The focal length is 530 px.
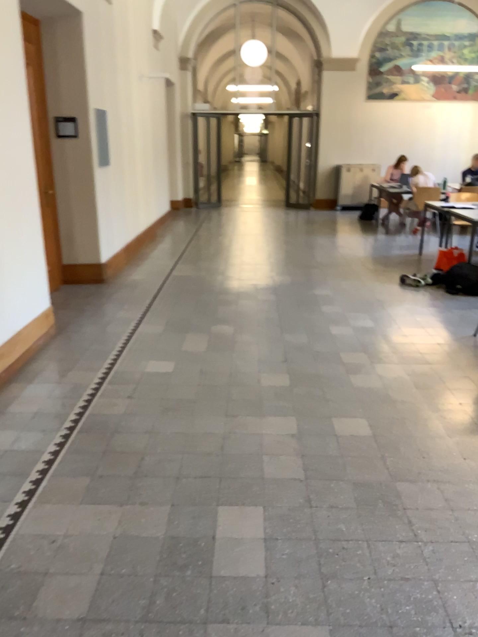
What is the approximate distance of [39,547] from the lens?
6.77 feet

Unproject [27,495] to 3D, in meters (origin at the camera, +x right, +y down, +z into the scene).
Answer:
(-0.93, 0.81, 2.35)

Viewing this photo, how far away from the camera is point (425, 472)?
8.34 feet

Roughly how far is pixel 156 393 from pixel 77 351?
97 cm

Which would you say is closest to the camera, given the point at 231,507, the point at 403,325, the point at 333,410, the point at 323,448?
the point at 231,507

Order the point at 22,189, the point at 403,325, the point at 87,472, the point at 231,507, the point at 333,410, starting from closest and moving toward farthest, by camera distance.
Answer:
the point at 231,507, the point at 87,472, the point at 333,410, the point at 22,189, the point at 403,325

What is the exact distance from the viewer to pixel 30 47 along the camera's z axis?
428cm

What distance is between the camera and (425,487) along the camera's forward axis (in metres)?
2.44

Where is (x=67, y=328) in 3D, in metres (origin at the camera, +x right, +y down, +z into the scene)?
(-1.42, 0.14, 4.43)

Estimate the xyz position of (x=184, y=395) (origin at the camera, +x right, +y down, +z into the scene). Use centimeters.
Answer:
(-33, 52, 332)

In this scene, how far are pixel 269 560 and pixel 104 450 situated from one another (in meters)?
1.09

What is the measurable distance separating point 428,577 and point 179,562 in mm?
912

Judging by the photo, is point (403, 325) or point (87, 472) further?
point (403, 325)

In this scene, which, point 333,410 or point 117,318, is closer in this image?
point 333,410

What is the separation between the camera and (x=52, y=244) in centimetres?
473

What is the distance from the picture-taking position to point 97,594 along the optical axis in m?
1.86

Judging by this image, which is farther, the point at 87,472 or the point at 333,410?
the point at 333,410

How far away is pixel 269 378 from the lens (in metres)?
3.56

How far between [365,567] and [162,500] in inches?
35.2

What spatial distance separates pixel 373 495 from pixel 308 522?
363mm

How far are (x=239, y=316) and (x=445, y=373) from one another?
5.97ft

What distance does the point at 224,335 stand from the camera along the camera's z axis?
4.28 metres

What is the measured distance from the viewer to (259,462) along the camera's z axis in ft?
8.61
